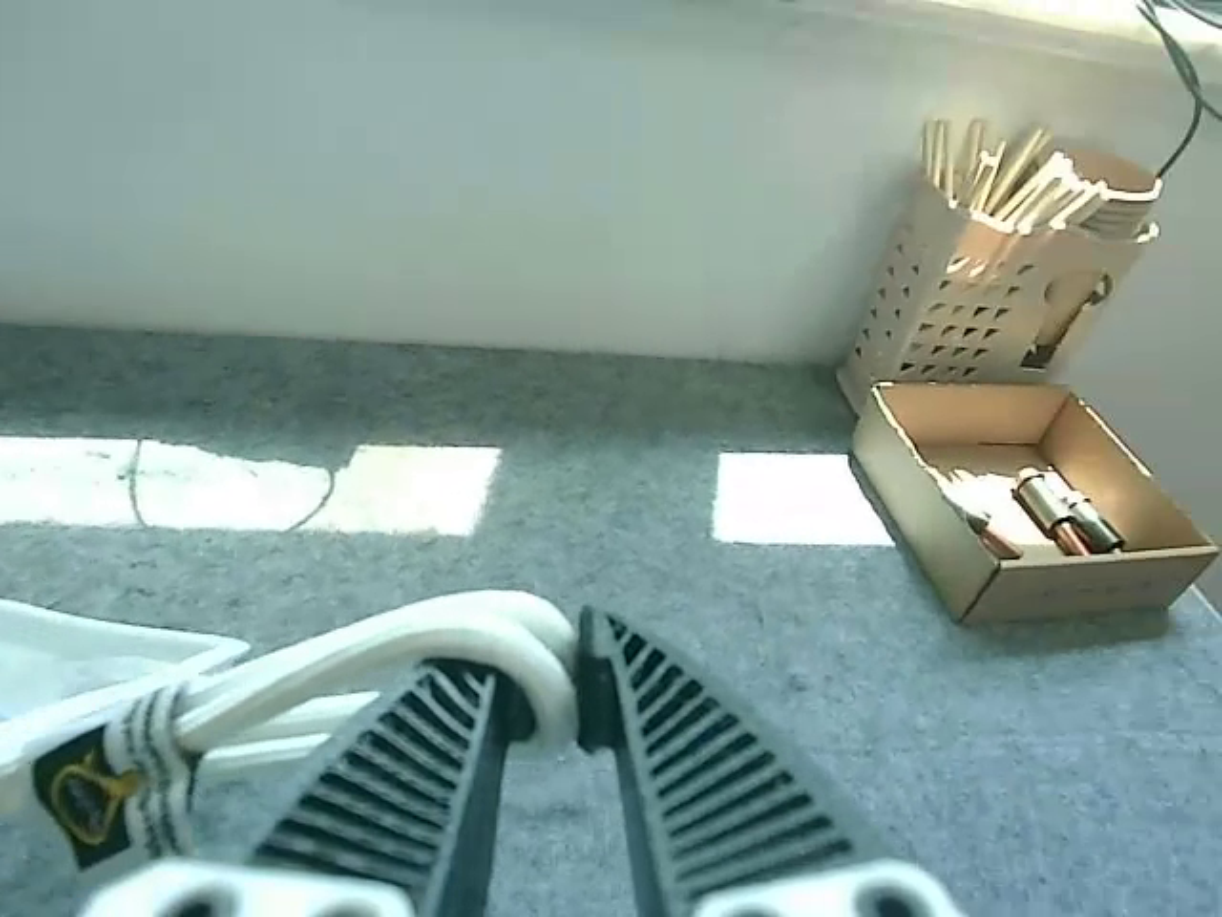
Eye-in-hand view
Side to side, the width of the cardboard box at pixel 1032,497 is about 6.9 inches.
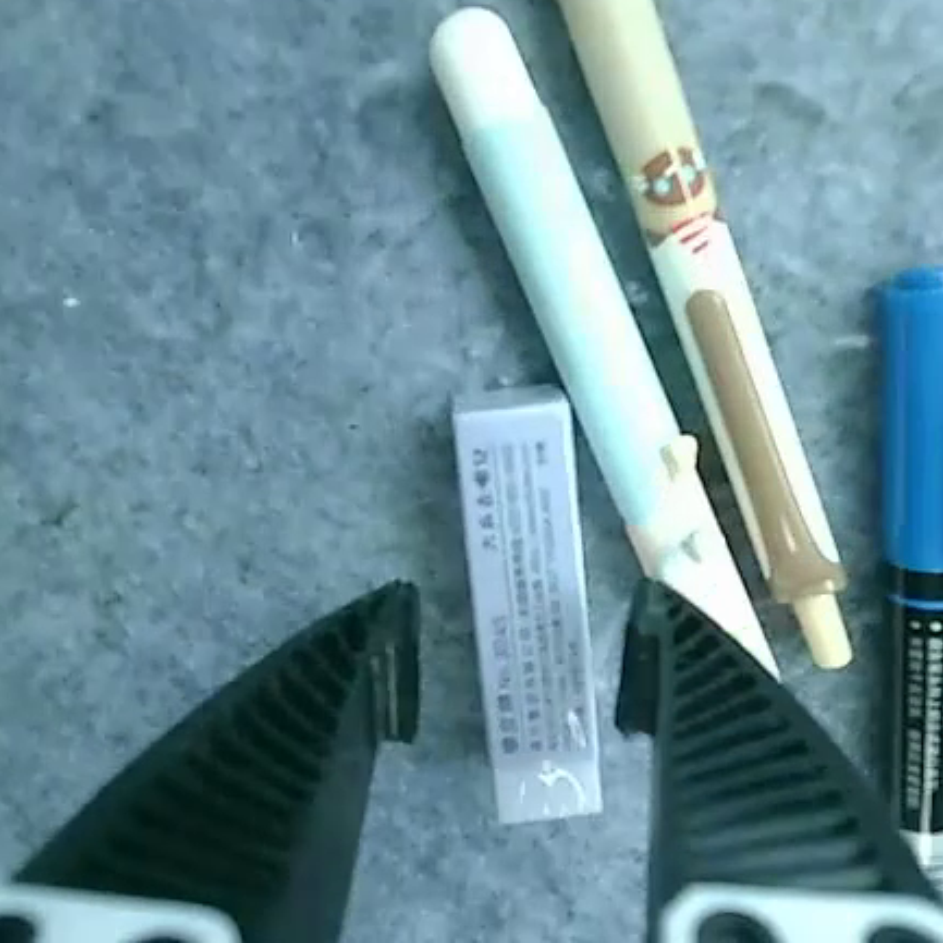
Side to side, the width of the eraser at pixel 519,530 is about 0.6 inches.
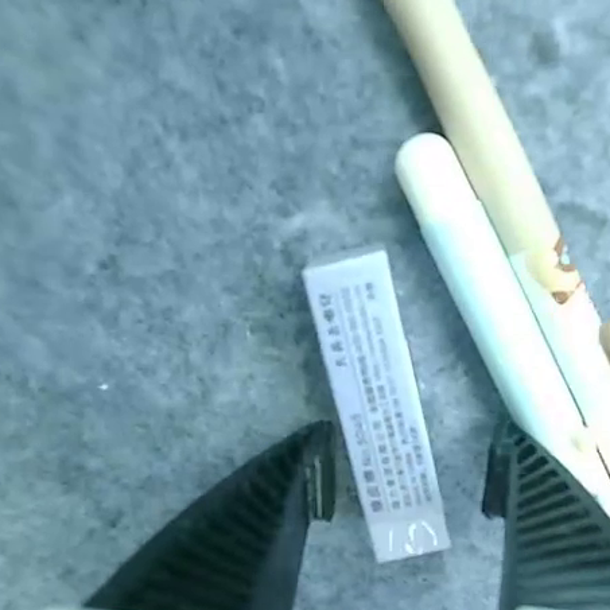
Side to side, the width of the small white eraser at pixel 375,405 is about 0.7 inches.
